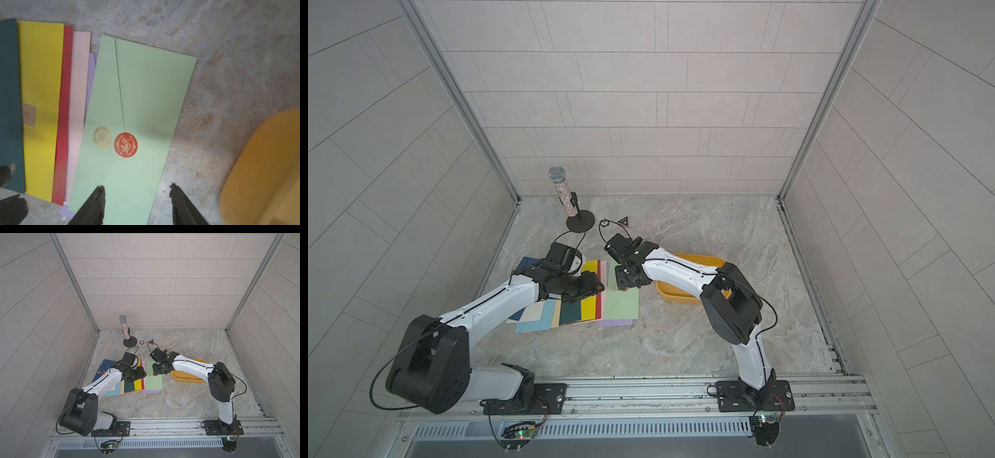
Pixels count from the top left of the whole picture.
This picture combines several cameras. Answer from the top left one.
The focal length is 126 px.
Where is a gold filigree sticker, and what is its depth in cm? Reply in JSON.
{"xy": [102, 137], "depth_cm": 16.9}
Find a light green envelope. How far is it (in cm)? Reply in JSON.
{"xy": [137, 93], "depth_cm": 15.5}
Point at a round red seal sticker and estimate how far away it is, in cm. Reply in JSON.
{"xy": [125, 145], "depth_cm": 16.5}
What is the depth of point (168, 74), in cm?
14.8
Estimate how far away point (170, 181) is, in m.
0.161
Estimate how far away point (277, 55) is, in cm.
13.0
